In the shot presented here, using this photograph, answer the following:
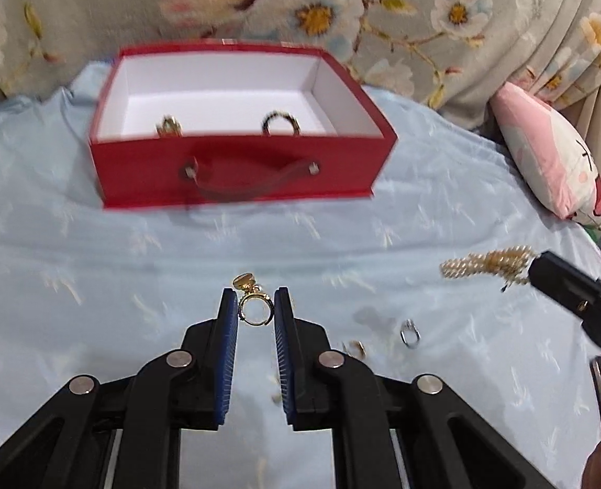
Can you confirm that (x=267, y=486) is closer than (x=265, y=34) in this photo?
Yes

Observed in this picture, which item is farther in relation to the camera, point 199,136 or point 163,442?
point 199,136

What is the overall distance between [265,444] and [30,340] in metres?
0.20

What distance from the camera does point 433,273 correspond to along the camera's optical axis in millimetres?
344

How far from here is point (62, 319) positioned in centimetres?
20.4

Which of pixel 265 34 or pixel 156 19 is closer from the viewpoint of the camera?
pixel 156 19

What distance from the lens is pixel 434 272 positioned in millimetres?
346

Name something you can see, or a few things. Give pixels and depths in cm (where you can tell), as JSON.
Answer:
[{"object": "silver ring", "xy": [409, 335]}, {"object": "open red box", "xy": [238, 174], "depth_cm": 31.5}, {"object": "gold earring", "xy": [356, 347], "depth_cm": 26.0}, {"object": "dark ring", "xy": [281, 123]}, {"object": "pink cushion", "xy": [553, 156]}]

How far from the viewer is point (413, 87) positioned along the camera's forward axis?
62.4cm

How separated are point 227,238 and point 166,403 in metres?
0.26

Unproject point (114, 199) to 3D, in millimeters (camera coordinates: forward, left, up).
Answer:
(293, 192, 44)

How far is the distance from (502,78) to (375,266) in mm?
618

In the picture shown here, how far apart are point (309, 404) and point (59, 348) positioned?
0.22 metres

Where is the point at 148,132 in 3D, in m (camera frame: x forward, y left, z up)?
(0.381, 0.203, 0.150)

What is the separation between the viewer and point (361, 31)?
497 mm

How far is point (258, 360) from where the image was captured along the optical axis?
0.768 feet

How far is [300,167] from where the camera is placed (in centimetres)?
32.7

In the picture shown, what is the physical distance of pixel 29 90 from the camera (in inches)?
14.49
